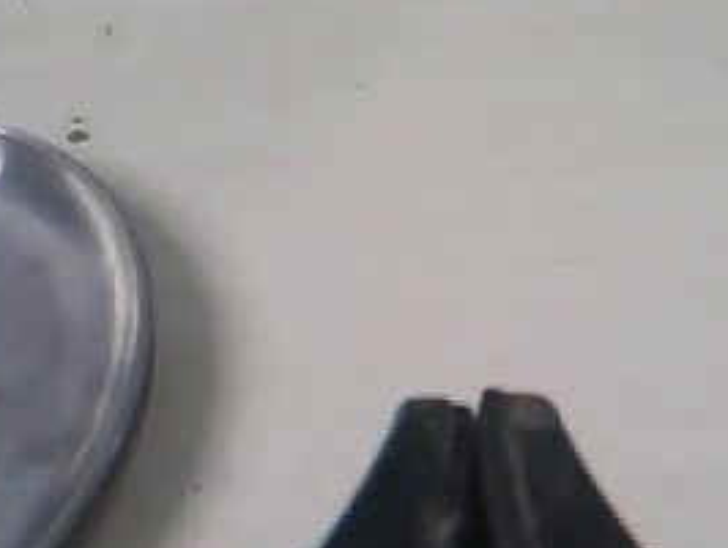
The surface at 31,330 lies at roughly 38.4 centimeters from the camera.
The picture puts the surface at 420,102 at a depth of 45.3 centimeters.
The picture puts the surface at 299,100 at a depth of 46.2 centimeters.
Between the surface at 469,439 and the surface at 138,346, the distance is 26.6 centimeters.
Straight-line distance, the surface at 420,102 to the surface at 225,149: 6.7 centimeters.
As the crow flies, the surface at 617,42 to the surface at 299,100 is 11.4 centimeters.
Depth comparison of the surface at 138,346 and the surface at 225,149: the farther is the surface at 225,149.
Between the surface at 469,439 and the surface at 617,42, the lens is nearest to the surface at 469,439.
